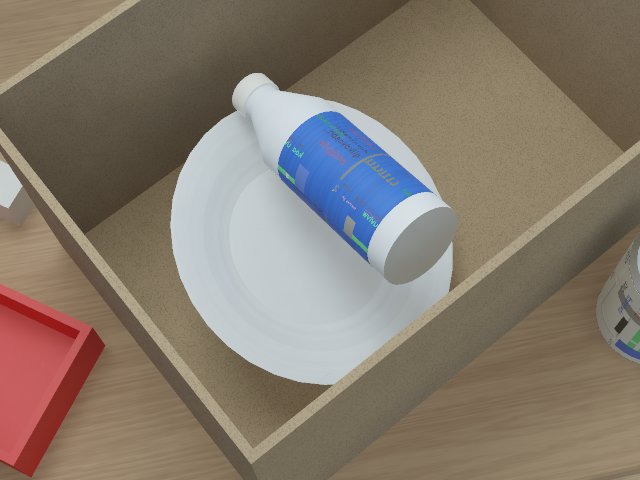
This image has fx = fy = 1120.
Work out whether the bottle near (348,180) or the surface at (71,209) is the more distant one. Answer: The surface at (71,209)
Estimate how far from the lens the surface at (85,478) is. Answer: 77.6 cm
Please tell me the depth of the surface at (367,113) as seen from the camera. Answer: 87.0 cm
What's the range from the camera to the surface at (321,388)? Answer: 79.2 cm
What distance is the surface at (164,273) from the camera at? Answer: 82.6 cm
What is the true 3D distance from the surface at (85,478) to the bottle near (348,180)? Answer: 28.9 cm
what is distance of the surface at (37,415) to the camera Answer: 74.6 cm
